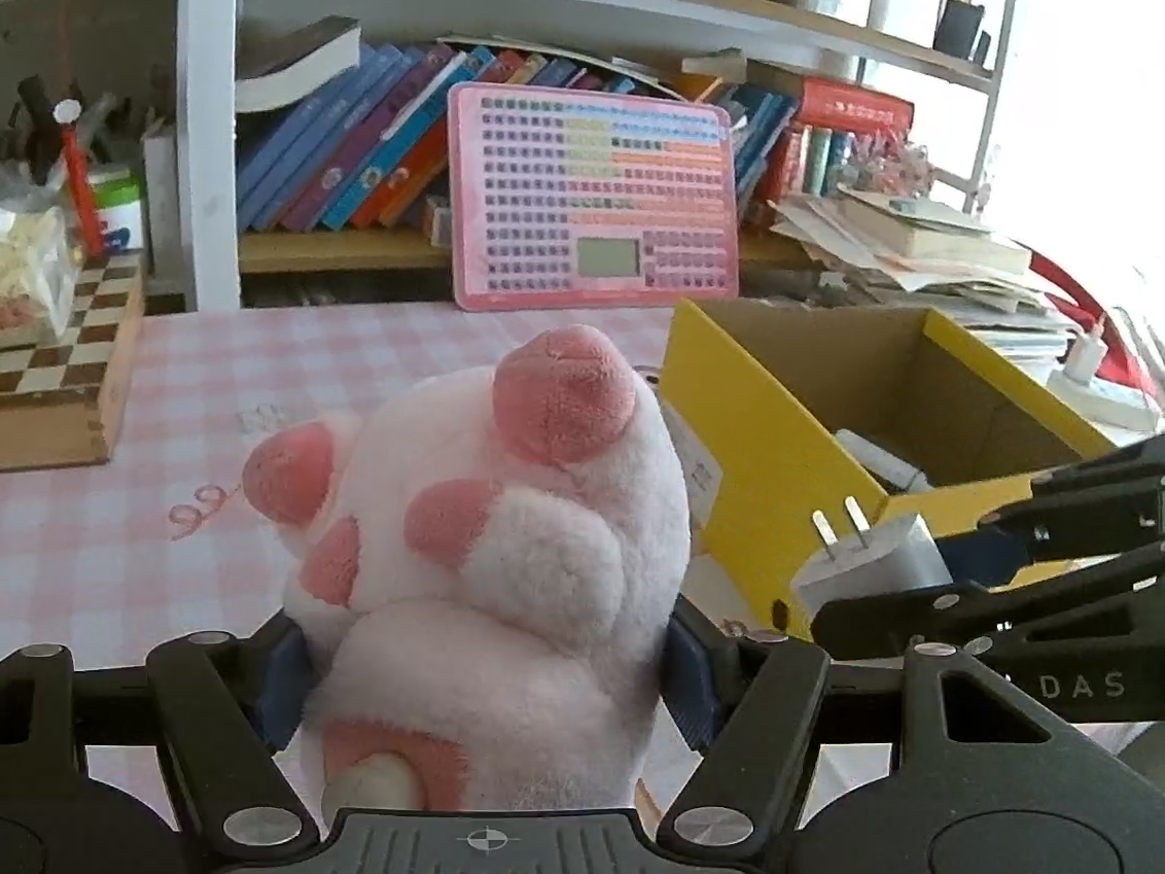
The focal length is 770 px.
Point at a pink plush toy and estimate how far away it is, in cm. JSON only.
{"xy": [490, 539], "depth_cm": 10.6}
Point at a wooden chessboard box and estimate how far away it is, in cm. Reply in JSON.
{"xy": [15, 409], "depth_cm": 42.2}
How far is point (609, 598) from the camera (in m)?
0.106
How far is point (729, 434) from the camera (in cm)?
42.7
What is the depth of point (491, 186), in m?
0.707
